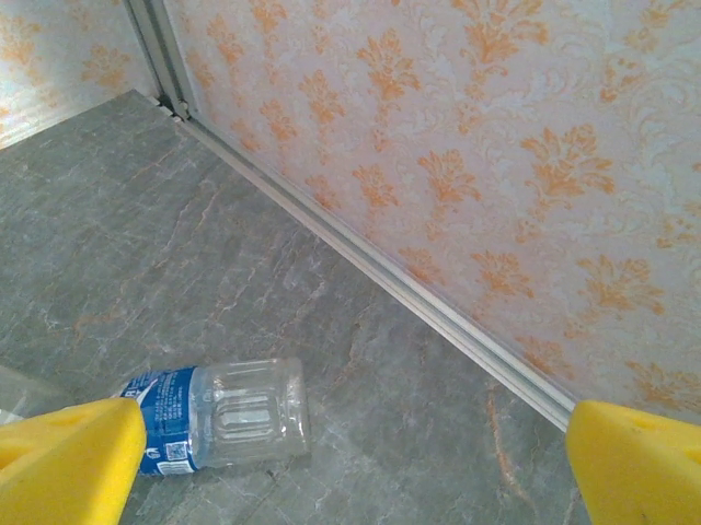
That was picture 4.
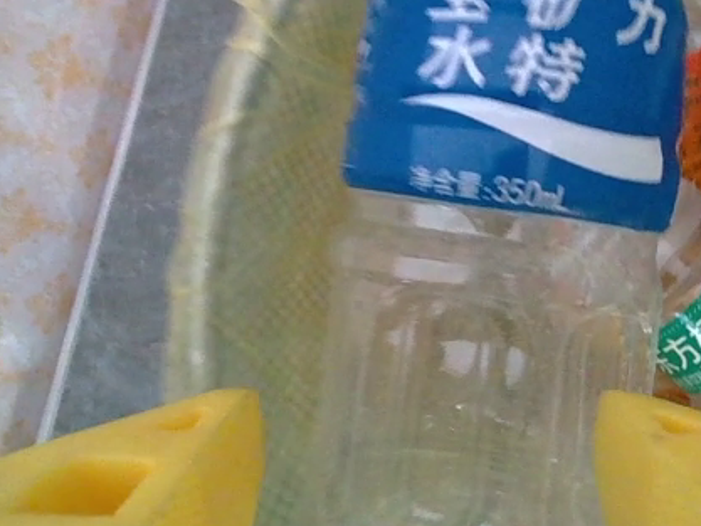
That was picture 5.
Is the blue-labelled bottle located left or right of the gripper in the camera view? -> right
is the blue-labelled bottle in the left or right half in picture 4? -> left
